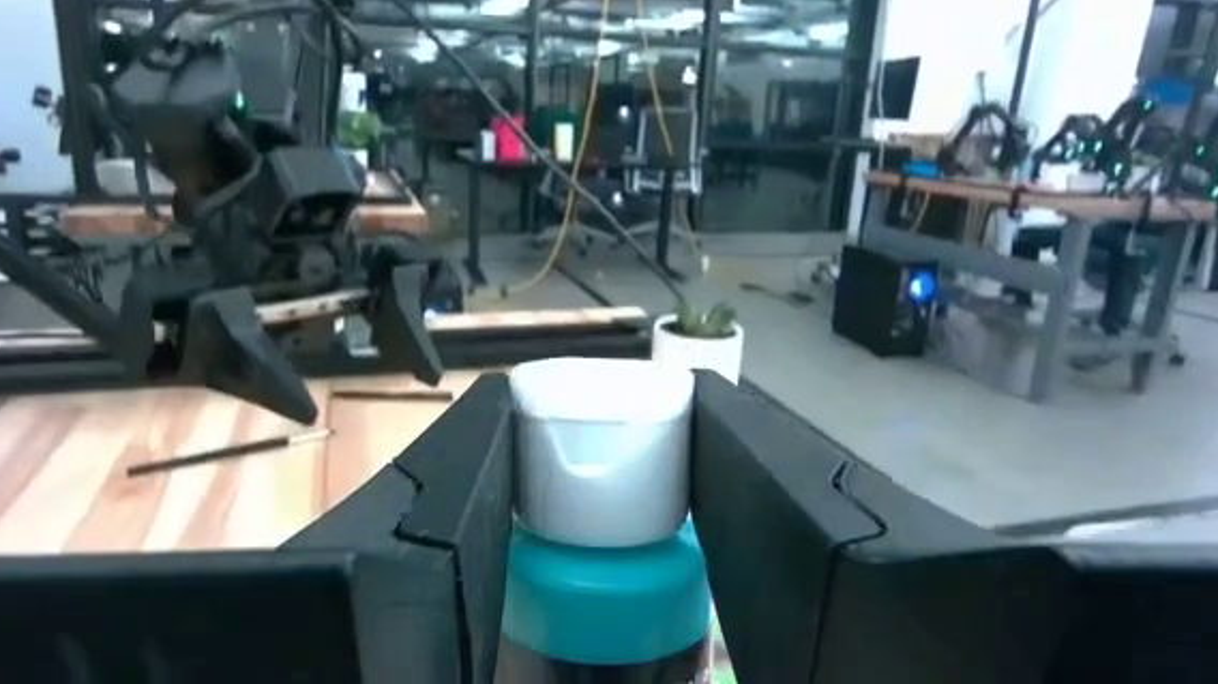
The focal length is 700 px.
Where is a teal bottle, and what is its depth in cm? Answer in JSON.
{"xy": [607, 605], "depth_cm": 8.4}
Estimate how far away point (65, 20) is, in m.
1.558
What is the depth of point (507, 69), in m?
4.843
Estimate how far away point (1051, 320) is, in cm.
291.0
